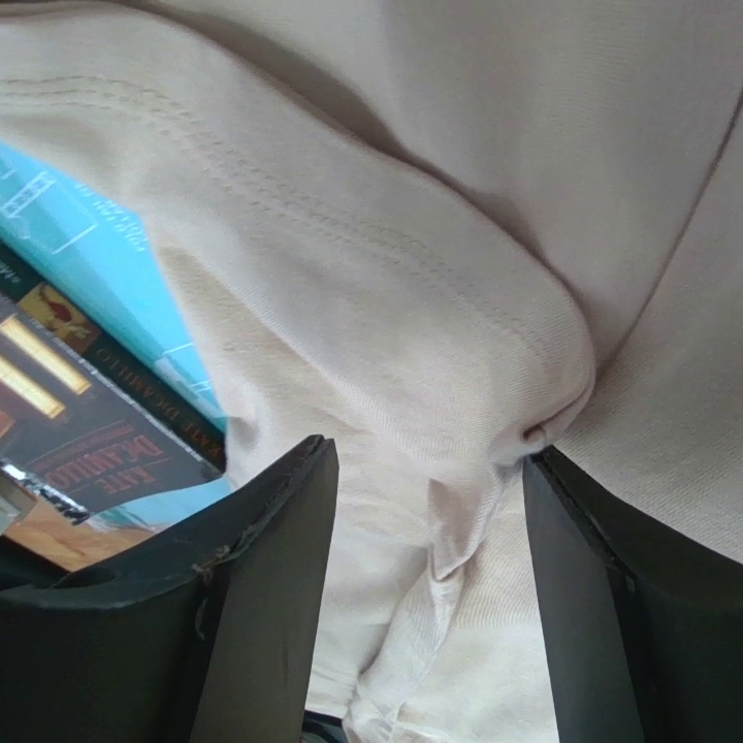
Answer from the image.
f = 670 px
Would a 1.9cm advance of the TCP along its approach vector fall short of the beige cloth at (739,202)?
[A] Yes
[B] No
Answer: B
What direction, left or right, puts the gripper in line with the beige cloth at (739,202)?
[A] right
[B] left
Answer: A
